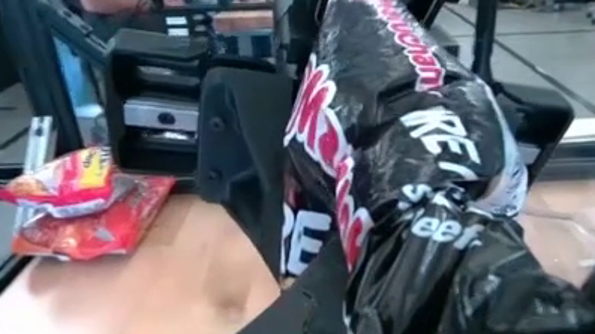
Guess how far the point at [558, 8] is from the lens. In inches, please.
Somewhere near 168.8 in.
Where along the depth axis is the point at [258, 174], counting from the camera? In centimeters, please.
Close to 17.2 cm.
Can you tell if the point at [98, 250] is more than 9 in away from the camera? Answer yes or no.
yes
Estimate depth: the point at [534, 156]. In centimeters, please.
Estimated at 20.7 cm.
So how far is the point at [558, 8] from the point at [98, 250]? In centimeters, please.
Close to 483.1 cm.
